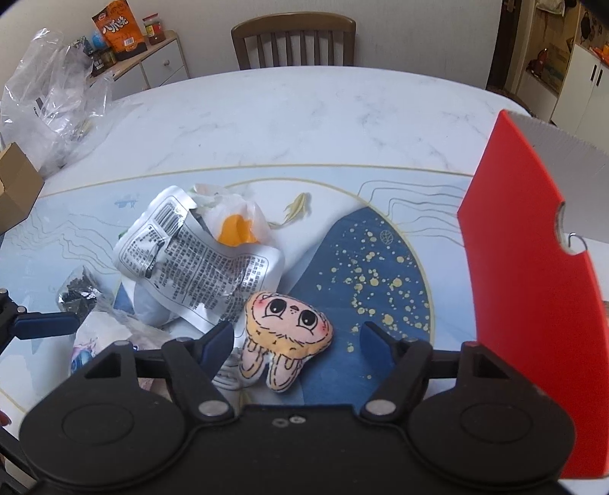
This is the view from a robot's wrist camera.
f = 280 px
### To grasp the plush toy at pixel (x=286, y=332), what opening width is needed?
4.2 cm

